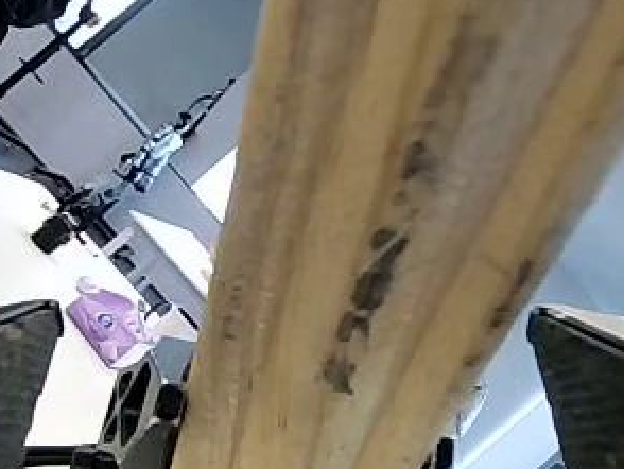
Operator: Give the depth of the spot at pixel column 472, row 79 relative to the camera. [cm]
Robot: ~6.6 cm.
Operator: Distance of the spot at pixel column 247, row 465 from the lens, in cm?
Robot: ~10.7 cm.
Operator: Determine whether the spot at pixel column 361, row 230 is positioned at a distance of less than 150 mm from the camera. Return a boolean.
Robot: True
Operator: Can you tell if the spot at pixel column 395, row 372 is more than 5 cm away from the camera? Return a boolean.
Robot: True
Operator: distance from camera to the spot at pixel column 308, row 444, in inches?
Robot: ~4.0 in.
